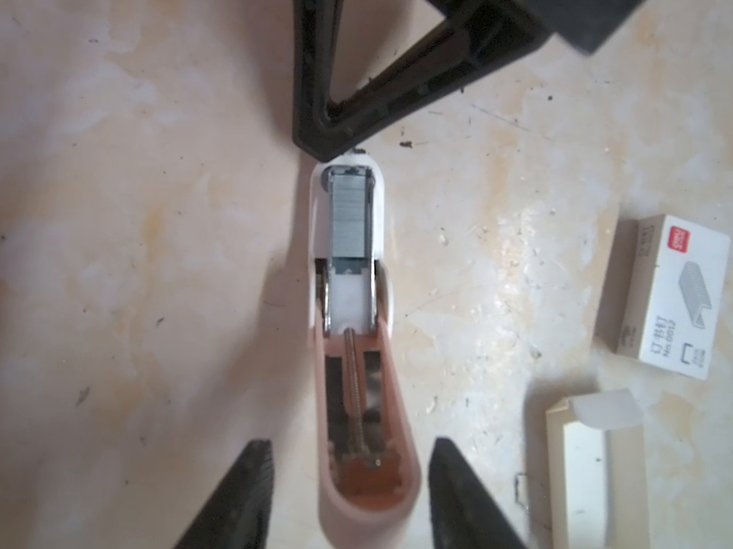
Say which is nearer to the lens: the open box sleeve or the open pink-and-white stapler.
the open pink-and-white stapler

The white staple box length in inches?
roughly 2.1 in

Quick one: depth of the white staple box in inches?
roughly 5.9 in

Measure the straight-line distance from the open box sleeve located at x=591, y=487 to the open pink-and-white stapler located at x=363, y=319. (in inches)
roughly 4.6 in

